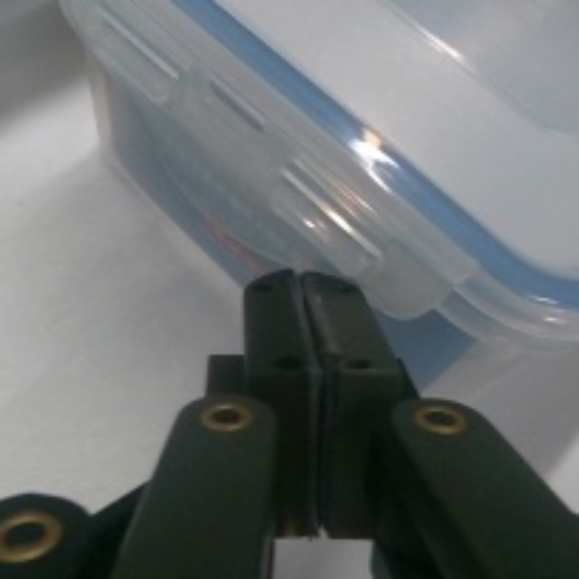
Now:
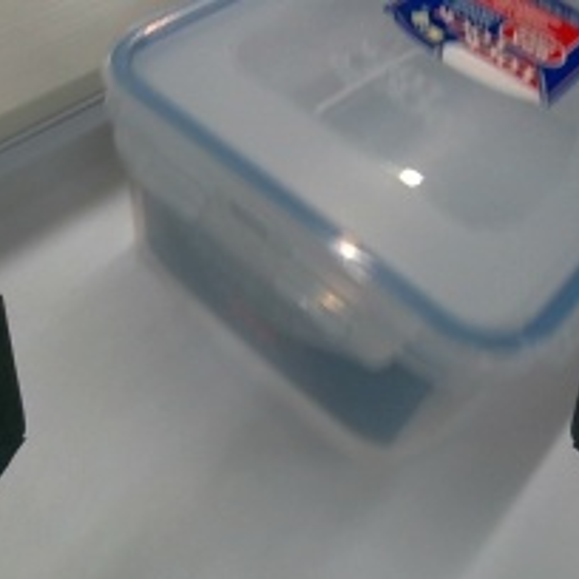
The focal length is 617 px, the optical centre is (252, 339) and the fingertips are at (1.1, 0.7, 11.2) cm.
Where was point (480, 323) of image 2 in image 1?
[552, 268]
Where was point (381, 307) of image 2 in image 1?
[418, 237]
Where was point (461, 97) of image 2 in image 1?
out of view
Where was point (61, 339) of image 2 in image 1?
[2, 263]
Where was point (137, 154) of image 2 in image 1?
[87, 17]
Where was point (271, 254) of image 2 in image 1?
[266, 156]
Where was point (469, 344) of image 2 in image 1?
[537, 295]
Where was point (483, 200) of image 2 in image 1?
[556, 99]
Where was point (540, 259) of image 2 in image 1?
out of view
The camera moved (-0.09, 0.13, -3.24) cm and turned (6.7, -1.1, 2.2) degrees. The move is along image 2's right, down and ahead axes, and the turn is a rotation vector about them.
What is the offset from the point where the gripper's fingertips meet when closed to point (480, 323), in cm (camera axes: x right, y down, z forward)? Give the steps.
Match in image 1: (552, 268)
Lens distortion: small
Without the rotation = (552, 268) rotated by (-6.7, 1.1, -2.2) degrees = (563, 328)
Parallax in x = 563 - 480 = 83 px
Pixels from centre = 563 - 252 = 311 px
Depth = (focal length · move right - pixels from centre · move ahead) / parallax = (617 · (-0.09) - 311 · (-3.24)) / 83 = (-55.53 - (-1007.64)) / 83 = 952.11 / 83 = 11.5 cm
Right of the camera = (x - centre x) · depth / focal length = (480 - 252) · 11.5 / 617 = 4.2 cm
Down from the camera = (y - centre y) · depth / focal length = (323 - 339) · 11.5 / 617 = -0.3 cm
From the fingertips = (right, down, depth) - fingertips = (4.2, -0.3, 11.5) - (1.1, 0.7, 11.2) = (3.1, -1.0, 0.3) cm
Between the fingers? maybe
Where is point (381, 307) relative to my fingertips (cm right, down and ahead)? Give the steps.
Match in image 1: (418, 237)
Lens distortion: small
Without the rotation = (418, 237) rotated by (-6.7, 1.1, -2.2) degrees = (426, 303)
Parallax in x = 426 - 381 = 45 px
Pixels from centre = 426 - 252 = 174 px
Depth = (focal length · move right - pixels from centre · move ahead) / parallax = (617 · (-0.09) - 174 · (-3.24)) / 45 = (-55.53 - (-563.76)) / 45 = 508.23 / 45 = 11.3 cm
Right of the camera = (x - centre x) · depth / focal length = (381 - 252) · 11.3 / 617 = 2.4 cm
Down from the camera = (y - centre y) · depth / focal length = (307 - 339) · 11.3 / 617 = -0.6 cm
From the fingertips = (right, down, depth) - fingertips = (2.4, -0.6, 11.3) - (1.1, 0.7, 11.2) = (1.3, -1.3, 0.1) cm
Between the fingers? maybe
